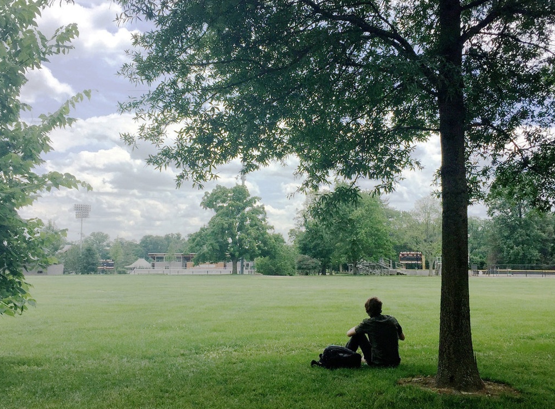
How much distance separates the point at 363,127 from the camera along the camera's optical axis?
821 cm

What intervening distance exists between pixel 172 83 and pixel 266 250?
59.8 metres

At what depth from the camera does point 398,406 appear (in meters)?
5.98

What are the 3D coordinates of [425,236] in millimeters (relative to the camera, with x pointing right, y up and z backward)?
(21238, -4576, -66285)

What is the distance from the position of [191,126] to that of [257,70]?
152 centimetres

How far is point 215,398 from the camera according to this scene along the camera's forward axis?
6371 mm

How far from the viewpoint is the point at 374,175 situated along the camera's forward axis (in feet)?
26.9

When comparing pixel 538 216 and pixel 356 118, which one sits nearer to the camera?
pixel 356 118

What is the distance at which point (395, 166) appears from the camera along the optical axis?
27.5ft

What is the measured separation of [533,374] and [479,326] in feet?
20.4

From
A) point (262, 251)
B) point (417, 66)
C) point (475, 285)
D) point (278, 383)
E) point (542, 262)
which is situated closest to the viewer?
point (417, 66)

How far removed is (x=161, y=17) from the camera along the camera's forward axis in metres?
6.91

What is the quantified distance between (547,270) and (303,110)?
7942 cm

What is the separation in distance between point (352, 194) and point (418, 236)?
61421mm

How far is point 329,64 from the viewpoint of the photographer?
7.16 meters

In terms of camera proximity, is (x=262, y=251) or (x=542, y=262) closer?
(x=262, y=251)

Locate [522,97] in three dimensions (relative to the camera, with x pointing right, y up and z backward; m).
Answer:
(4.43, 1.94, -8.31)

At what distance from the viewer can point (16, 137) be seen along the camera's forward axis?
7800 mm

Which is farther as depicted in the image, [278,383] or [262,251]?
[262,251]

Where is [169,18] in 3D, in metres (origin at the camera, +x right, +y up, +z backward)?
(-1.61, 2.80, -6.92)

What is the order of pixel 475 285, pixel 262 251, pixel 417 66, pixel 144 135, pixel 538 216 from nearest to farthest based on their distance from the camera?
1. pixel 417 66
2. pixel 144 135
3. pixel 538 216
4. pixel 475 285
5. pixel 262 251

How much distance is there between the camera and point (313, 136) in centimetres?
786

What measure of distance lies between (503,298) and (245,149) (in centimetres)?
2109
